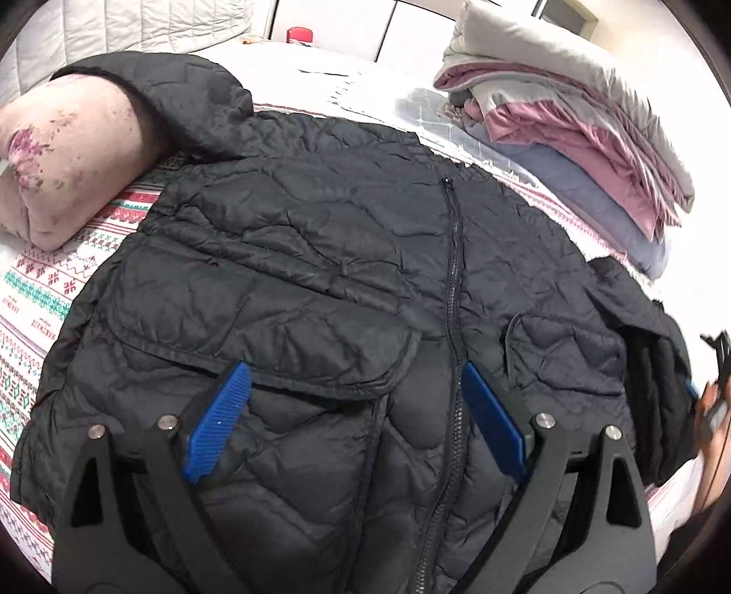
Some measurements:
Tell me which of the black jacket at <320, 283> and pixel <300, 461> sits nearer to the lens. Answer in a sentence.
Between the black jacket at <320, 283> and pixel <300, 461>, the one that comes first in depth is pixel <300, 461>.
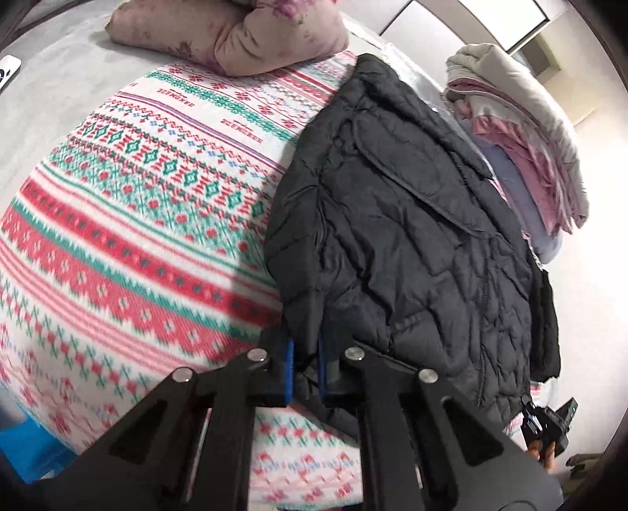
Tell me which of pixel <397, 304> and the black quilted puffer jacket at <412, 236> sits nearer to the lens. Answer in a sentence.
Between pixel <397, 304> and the black quilted puffer jacket at <412, 236>, the one that comes first in depth is pixel <397, 304>.
